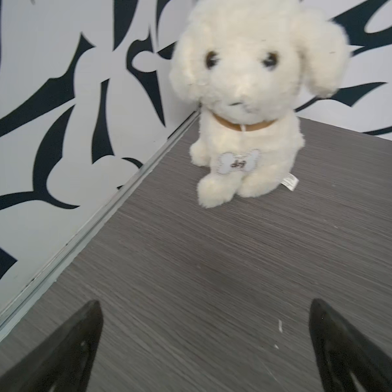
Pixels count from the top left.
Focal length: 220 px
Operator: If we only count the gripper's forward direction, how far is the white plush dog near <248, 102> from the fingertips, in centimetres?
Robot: 15.1 centimetres.
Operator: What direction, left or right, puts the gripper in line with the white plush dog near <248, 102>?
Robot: Right.
